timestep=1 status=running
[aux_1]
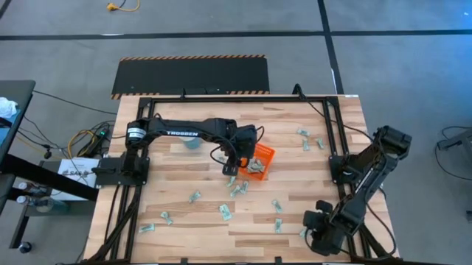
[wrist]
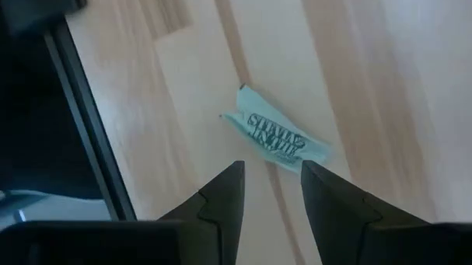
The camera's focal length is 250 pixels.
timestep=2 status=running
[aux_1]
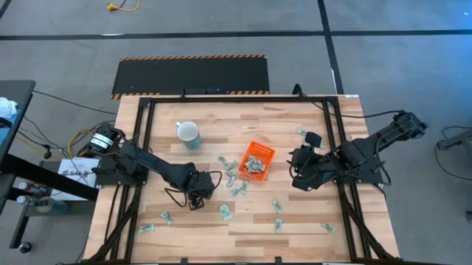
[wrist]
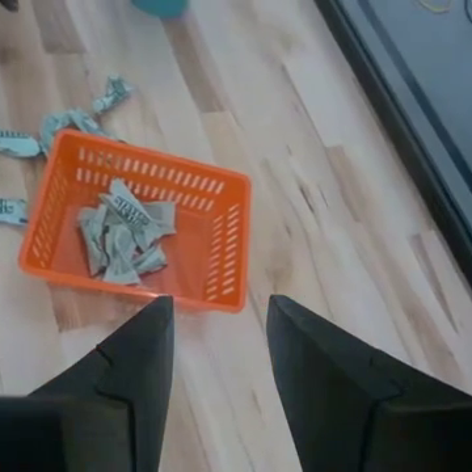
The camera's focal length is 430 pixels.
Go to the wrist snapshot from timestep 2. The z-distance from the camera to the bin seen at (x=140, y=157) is 32.7 cm.
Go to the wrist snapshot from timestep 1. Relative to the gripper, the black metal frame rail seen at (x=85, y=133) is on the left.
